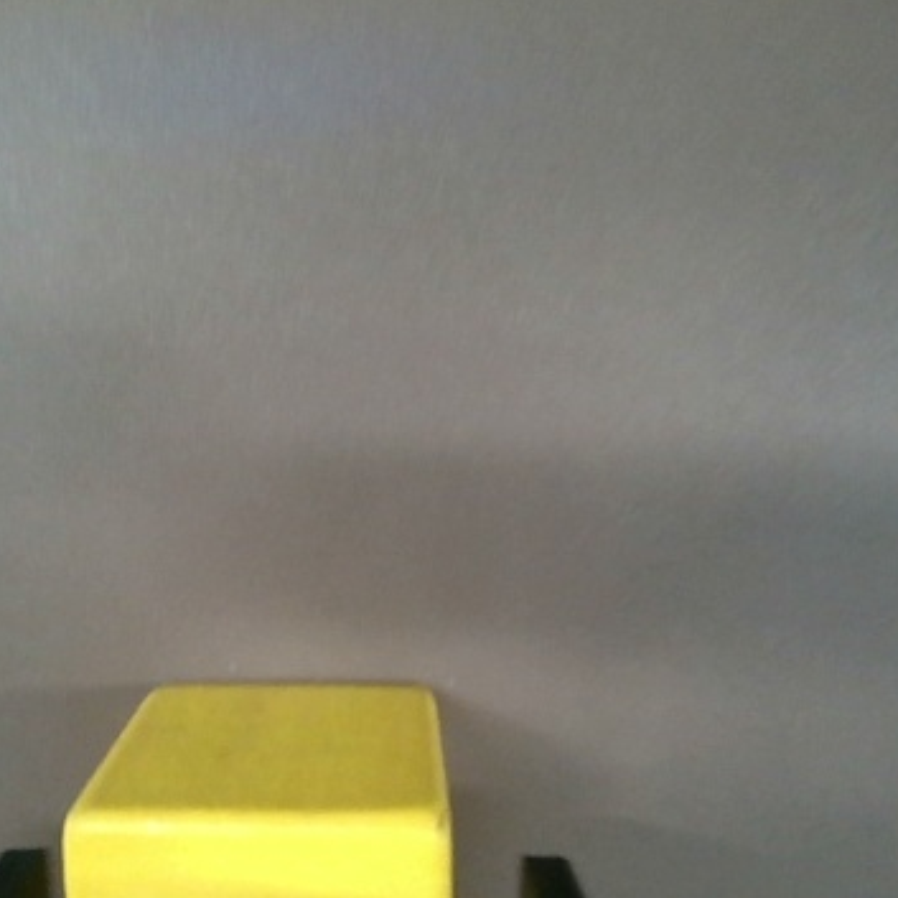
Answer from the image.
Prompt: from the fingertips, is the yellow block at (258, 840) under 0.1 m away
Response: Yep.

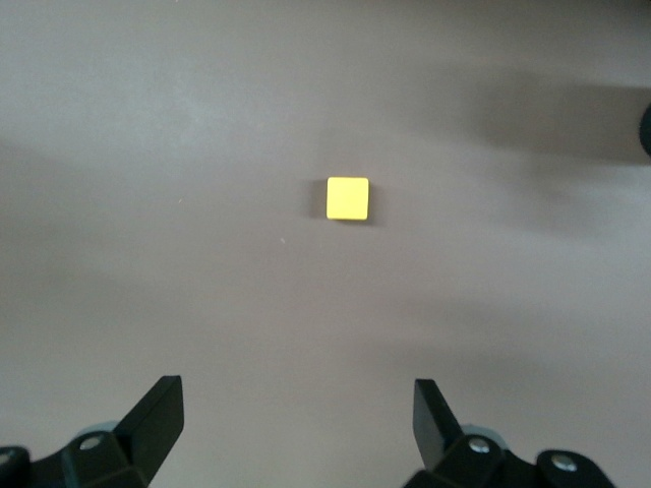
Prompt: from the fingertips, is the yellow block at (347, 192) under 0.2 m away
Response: Nope.

